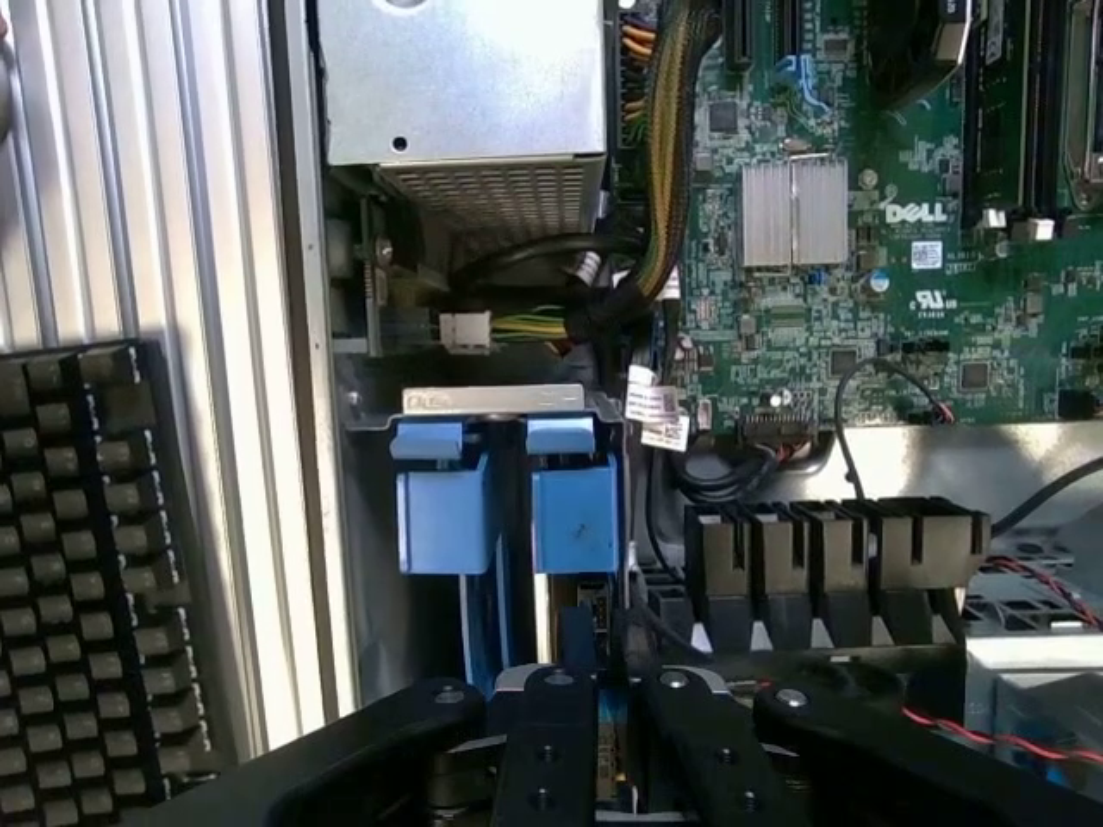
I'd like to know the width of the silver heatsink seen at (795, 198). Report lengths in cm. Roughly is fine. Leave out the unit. 4
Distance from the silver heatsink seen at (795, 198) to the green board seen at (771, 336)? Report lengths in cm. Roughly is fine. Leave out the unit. 6
